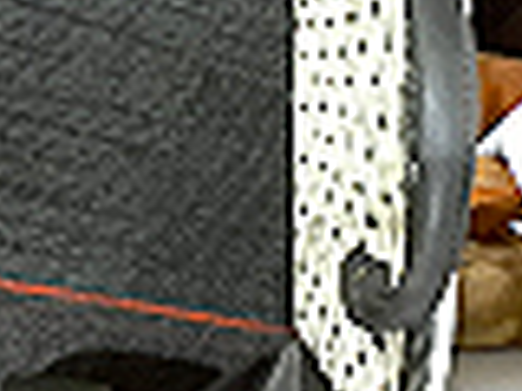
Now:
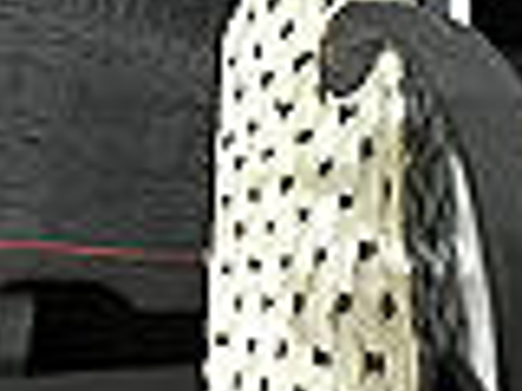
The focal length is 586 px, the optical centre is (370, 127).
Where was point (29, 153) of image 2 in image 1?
[129, 167]
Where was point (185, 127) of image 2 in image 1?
hidden
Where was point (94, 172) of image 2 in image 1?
[214, 202]
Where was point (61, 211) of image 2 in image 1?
[164, 255]
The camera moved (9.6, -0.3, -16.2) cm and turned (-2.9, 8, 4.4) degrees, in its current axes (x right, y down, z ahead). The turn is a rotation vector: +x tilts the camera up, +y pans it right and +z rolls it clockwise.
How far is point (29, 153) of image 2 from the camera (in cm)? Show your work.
Match in image 1: (129, 167)
Lens distortion: small
Corrected for the turn = (129, 167) rotated by (2.9, -8, -4.4) degrees = (31, 162)
Parallax in y = 162 - 153 = 9 px, too small to triangulate
Depth ≈ 46.2 cm
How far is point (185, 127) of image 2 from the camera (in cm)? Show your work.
Match in image 1: hidden, so can't triangulate
Depth ≈ 52.2 cm
